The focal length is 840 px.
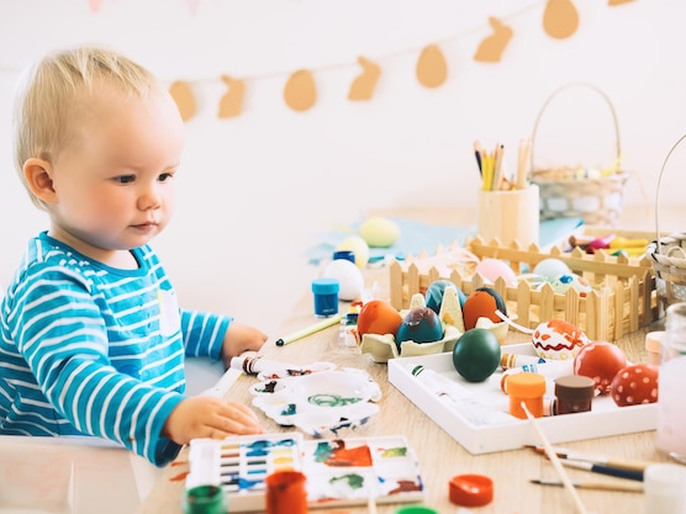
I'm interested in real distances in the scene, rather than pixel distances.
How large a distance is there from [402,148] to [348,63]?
27 cm

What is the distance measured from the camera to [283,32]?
225cm

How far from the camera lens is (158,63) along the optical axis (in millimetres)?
2324

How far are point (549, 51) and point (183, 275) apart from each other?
1.18 m

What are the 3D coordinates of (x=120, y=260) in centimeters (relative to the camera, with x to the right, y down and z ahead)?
(-29, 0, 109)

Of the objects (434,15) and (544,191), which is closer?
(544,191)

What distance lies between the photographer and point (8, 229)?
97.3 inches

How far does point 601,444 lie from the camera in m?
0.72

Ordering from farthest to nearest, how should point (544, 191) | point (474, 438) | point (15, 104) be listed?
1. point (544, 191)
2. point (15, 104)
3. point (474, 438)

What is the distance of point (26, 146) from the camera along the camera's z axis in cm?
101

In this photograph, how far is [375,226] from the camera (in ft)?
5.61

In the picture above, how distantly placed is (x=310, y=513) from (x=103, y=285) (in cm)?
50

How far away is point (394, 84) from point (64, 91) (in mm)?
1344

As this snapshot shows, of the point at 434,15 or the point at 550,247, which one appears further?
the point at 434,15

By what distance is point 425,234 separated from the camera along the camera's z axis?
1806 millimetres

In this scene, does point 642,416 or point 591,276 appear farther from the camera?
point 591,276

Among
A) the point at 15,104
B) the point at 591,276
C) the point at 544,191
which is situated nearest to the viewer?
the point at 15,104

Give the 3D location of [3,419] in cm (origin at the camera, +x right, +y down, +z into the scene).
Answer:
(-42, 20, 104)

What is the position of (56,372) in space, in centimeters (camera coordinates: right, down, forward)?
(-30, 12, 87)

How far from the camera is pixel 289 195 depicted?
2.34 metres

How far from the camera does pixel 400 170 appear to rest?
7.36 ft

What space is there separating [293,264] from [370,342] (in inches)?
56.3

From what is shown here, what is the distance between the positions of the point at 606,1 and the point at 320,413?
1.57 m
